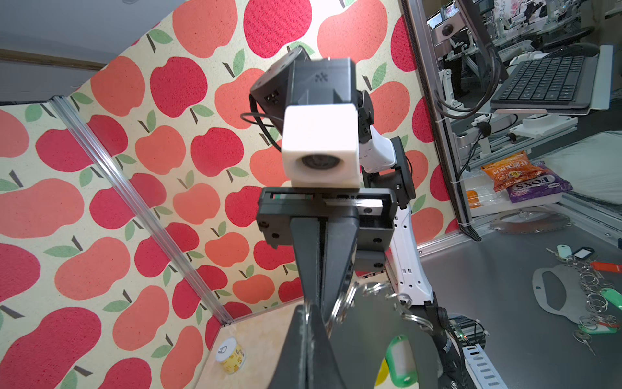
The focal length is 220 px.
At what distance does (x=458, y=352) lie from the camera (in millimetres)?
477

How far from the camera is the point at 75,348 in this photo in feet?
1.781

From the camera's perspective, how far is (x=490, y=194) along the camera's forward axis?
758 millimetres

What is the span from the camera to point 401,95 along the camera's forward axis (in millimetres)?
628

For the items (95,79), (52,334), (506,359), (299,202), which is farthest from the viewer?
(95,79)

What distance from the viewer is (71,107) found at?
27.47 inches

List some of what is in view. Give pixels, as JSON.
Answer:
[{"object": "green tag", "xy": [398, 361]}]

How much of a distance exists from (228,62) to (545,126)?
129.4 centimetres

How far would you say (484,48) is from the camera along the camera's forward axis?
406 mm

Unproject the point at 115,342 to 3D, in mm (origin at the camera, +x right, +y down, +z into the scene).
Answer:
(-540, 402, 616)

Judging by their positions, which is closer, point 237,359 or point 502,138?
point 237,359

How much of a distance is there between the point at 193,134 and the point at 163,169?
17.6 centimetres

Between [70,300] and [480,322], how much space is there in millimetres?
1024

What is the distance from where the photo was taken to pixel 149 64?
639 mm

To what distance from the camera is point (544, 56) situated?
61.9 cm

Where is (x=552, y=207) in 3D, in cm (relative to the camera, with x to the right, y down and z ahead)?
(75.2, 4.9, 66.4)

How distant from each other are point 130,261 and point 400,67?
101.3 centimetres

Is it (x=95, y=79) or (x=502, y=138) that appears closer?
(x=95, y=79)
